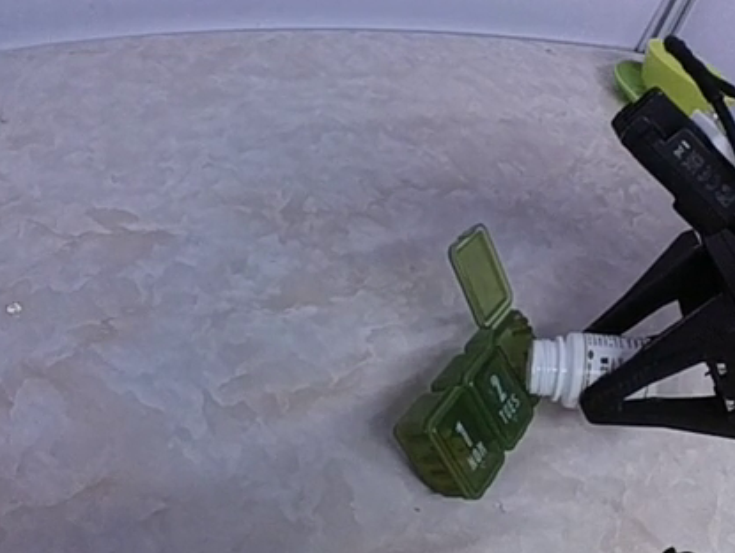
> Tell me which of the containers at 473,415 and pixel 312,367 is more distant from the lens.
The farther one is pixel 312,367.
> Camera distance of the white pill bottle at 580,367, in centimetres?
Roughly 25.4 cm from the viewpoint.
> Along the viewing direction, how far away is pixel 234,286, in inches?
About 11.5 in from the camera.
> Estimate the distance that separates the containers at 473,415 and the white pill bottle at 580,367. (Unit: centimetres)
5.5 cm
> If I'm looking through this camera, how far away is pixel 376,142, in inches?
The camera is 15.9 in from pixel 376,142.
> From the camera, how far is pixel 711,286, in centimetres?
That's 25.3 cm.
